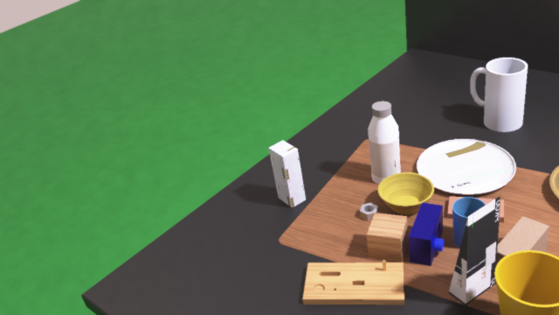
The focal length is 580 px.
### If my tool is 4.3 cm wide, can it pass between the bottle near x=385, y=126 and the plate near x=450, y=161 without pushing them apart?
no

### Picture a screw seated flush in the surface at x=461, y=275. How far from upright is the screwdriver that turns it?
90 degrees

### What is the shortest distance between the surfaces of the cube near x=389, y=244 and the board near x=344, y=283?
0.8 cm

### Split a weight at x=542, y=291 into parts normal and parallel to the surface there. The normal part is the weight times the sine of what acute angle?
8 degrees

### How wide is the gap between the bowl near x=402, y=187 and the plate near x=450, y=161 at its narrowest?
1.9 cm

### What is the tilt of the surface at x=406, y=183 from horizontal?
59 degrees

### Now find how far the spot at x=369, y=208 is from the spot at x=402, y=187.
6.9 cm

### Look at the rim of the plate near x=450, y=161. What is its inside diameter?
15.5 cm

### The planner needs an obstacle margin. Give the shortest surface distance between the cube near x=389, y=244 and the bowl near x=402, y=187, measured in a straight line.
3.8 cm

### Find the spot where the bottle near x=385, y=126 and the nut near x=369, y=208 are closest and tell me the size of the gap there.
6.6 cm

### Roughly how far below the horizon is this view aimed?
33 degrees

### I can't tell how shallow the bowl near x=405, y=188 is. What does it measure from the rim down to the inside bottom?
3.1 cm

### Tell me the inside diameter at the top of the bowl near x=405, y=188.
8.0 cm

